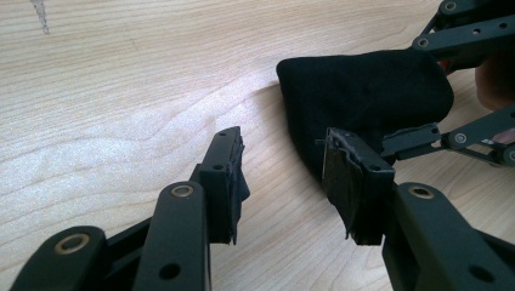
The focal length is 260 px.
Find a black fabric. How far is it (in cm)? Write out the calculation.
Pixel: (374, 93)
Endpoints: (288, 125), (433, 60)
Size in the image = sqrt((433 - 288)^2 + (125 - 60)^2) = 159 px
Real size: about 8.6 cm
Distance from the camera = focal length * real size / size in the image = 260 * 8.6 / 159 = 14.1 cm
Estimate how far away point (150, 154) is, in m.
0.128
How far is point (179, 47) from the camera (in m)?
0.146
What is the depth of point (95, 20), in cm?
13.4
